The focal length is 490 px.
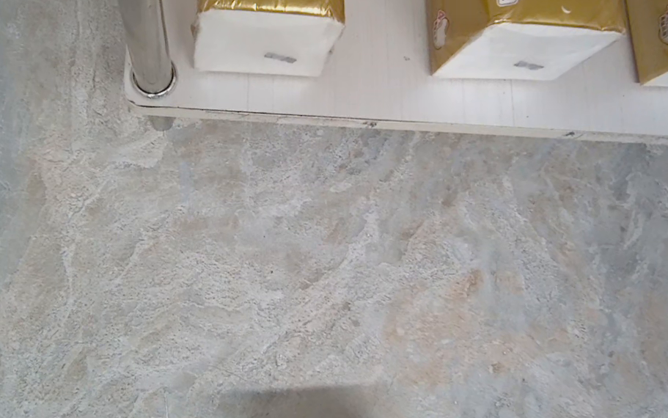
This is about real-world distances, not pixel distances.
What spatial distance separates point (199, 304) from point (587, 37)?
288mm

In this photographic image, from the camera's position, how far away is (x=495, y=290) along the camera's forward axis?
40.6cm

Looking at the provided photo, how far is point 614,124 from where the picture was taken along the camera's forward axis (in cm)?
37.4

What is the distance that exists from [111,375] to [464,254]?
0.895 ft

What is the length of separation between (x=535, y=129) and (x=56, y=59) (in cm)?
35.3

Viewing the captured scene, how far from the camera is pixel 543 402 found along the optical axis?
403mm

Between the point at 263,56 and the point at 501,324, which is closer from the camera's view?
the point at 263,56

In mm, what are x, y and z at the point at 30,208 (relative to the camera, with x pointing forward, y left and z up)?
(326, 222, 0)

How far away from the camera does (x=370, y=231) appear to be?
38.8cm

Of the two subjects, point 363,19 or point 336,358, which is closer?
point 363,19

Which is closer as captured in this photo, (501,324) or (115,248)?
(115,248)

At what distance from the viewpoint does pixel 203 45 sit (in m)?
0.278

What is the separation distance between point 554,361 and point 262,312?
0.221 m

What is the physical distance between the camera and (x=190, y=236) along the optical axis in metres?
0.353

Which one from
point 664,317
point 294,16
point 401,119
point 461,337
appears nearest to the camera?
point 294,16

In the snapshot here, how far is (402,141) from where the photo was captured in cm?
40.5

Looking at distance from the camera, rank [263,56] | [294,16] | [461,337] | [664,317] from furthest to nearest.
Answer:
[664,317] > [461,337] > [263,56] > [294,16]

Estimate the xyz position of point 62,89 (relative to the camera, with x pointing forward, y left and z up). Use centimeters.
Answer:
(34.3, 20.9, 8.5)

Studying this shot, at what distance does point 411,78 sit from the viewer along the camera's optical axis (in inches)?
13.52

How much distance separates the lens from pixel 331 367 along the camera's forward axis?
36.6 cm

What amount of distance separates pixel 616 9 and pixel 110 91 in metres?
0.331

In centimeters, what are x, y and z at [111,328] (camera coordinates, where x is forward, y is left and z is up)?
(33.0, 15.8, -7.9)

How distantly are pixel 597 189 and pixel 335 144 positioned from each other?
21.5 centimetres
